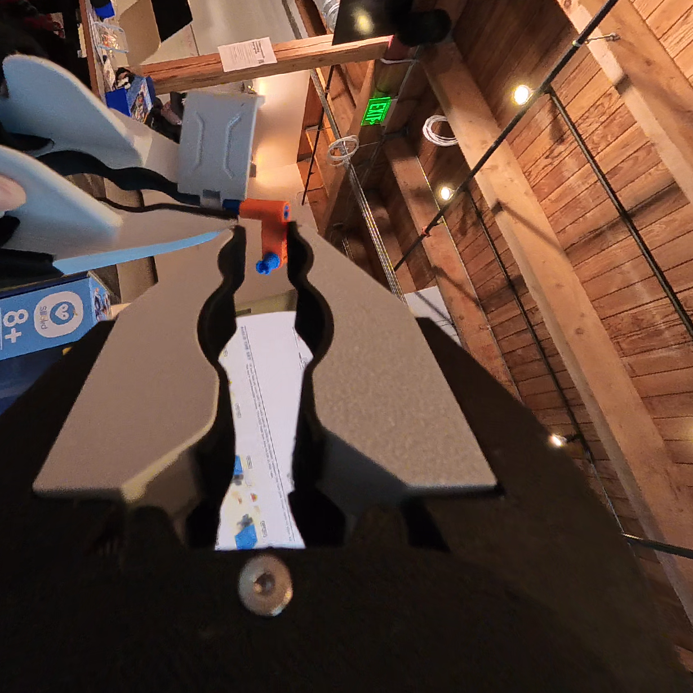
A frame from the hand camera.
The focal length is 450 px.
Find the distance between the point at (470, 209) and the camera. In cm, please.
429.6 cm

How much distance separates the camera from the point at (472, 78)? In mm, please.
3621 mm

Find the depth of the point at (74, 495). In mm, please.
62 mm

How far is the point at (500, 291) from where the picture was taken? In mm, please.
4308 mm

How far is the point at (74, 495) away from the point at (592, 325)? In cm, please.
366.2 cm

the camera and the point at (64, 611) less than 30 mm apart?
Nope

